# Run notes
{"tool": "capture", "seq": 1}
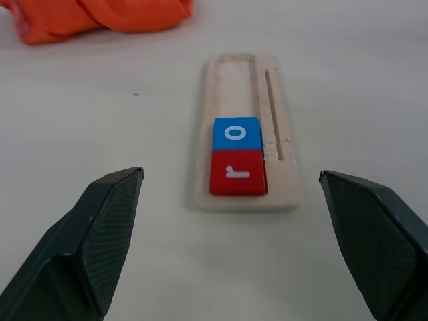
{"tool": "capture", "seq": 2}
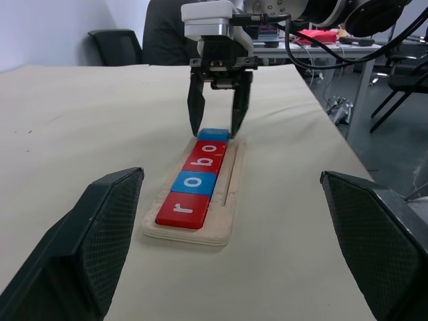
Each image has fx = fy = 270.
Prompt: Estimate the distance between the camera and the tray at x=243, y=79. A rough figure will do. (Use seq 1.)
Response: 0.23 metres.

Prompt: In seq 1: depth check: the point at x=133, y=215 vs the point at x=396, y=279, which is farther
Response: The point at x=133, y=215.

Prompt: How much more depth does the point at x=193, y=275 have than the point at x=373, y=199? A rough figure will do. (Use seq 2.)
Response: 0.08 metres.

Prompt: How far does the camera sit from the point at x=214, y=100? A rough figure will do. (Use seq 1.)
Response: 0.21 metres.

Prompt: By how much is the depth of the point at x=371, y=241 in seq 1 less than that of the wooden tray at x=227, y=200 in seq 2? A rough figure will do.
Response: 0.12 metres.

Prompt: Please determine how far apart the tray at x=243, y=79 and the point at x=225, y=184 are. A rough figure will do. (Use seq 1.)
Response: 0.12 metres.

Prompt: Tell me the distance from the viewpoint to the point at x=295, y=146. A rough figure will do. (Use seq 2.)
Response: 0.28 metres.

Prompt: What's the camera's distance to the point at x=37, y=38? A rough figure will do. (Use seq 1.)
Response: 0.31 metres.

